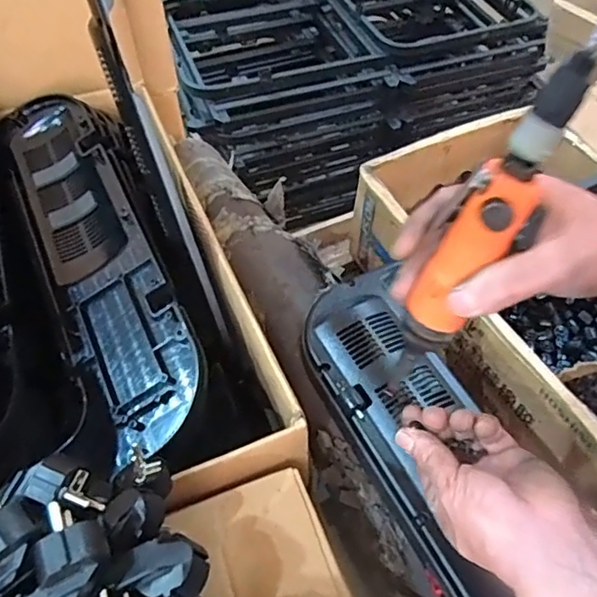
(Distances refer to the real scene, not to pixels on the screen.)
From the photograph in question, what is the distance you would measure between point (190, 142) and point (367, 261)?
317 millimetres

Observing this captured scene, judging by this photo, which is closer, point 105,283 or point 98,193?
point 105,283

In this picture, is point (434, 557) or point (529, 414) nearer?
point (434, 557)

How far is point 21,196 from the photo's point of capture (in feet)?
2.06

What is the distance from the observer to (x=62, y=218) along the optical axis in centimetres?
61.3

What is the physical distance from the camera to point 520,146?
305 mm

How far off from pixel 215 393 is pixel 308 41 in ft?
5.49

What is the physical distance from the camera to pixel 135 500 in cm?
35.4

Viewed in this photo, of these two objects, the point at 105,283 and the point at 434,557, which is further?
the point at 105,283

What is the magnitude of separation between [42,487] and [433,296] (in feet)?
0.86

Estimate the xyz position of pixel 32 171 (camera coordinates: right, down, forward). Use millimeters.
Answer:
(-309, -148, 666)

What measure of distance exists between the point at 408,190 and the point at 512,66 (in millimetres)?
978

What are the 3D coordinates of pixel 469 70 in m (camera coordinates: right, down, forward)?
(0.489, -0.651, 1.597)

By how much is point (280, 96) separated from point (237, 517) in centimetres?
119.4

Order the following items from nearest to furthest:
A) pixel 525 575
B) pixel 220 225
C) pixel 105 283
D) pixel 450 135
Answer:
pixel 525 575, pixel 105 283, pixel 220 225, pixel 450 135

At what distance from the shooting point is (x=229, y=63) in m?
1.81

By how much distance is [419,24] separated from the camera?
2.00 metres

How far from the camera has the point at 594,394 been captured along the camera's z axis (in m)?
0.73

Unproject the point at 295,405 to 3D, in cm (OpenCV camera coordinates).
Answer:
(-0.2, 9.0, 48.3)

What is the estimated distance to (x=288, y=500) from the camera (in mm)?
460

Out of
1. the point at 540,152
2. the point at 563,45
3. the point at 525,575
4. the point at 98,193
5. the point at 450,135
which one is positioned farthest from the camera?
the point at 563,45

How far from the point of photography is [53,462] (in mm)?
340

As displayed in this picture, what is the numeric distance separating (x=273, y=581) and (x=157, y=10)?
0.67m
